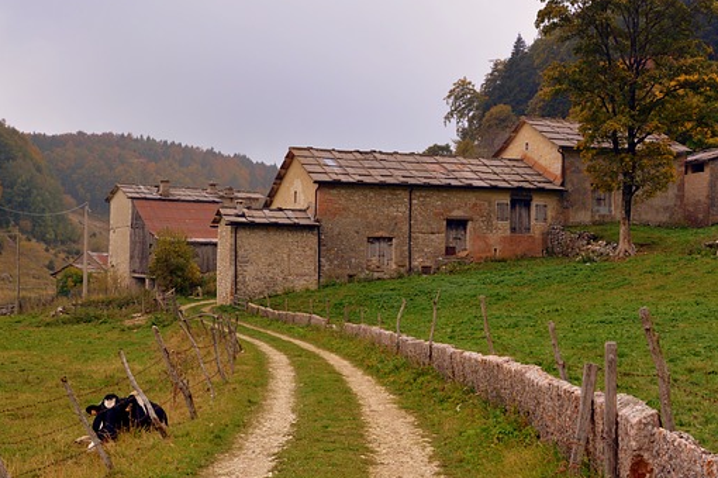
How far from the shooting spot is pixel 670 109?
35992 millimetres

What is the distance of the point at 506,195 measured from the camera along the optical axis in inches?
1802

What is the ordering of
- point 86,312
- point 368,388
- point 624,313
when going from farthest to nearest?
point 86,312 → point 624,313 → point 368,388

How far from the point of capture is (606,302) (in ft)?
86.4

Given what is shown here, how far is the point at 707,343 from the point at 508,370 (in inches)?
274

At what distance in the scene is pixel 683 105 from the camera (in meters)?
35.7

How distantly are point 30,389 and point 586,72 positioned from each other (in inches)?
1132

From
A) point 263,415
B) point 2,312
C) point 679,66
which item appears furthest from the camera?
point 2,312

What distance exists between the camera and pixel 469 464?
10709 millimetres

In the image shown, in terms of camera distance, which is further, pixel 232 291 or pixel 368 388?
pixel 232 291

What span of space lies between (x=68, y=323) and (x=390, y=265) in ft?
60.5

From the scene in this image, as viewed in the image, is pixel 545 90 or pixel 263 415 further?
pixel 545 90

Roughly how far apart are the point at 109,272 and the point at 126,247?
9.96ft

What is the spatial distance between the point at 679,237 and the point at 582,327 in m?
21.4

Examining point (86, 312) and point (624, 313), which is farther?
point (86, 312)

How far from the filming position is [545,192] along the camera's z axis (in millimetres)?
46207

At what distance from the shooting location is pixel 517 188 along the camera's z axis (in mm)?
45610

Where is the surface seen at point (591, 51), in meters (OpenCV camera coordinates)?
(11.66, -9.37, 37.61)

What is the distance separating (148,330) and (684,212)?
110 feet

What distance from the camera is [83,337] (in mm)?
35791

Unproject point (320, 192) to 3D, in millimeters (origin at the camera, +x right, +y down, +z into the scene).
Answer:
(-2191, -2625, 42462)

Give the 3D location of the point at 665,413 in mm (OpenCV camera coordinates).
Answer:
(3111, 1774, 7640)

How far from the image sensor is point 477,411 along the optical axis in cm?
1346
